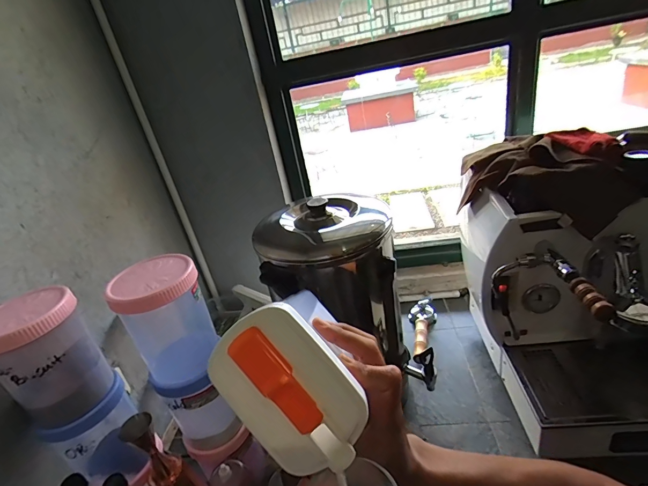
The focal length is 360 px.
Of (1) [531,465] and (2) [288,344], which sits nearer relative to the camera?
(2) [288,344]

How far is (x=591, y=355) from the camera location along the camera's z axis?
2.253 ft

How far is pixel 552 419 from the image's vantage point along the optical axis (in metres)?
0.596

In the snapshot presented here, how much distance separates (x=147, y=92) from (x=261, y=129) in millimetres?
316

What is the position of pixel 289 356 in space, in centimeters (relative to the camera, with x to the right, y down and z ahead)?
(-2.6, 8.6, 27.1)

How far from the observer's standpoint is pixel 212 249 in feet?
3.661

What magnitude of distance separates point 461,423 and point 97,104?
1062 mm

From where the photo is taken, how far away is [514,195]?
676 millimetres

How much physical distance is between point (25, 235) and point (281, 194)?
585 mm

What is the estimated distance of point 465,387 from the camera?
862 millimetres

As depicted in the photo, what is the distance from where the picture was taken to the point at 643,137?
2.201 ft

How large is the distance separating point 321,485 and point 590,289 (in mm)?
468

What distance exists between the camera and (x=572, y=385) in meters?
0.658

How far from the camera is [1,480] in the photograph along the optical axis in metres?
0.511

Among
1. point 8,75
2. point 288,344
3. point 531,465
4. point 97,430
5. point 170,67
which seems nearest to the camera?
point 288,344

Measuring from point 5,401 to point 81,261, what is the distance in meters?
0.269

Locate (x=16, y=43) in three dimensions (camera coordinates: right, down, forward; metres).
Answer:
(-0.539, -0.350, 0.627)

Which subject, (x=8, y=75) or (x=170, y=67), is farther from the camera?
(x=170, y=67)

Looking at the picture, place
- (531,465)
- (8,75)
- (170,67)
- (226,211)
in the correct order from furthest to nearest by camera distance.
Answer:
1. (226,211)
2. (170,67)
3. (8,75)
4. (531,465)

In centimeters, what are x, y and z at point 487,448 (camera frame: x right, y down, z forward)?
(33.5, 42.0, 73.2)

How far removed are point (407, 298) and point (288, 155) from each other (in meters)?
0.580

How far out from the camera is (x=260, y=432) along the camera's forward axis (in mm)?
269

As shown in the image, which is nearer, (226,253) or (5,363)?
(5,363)
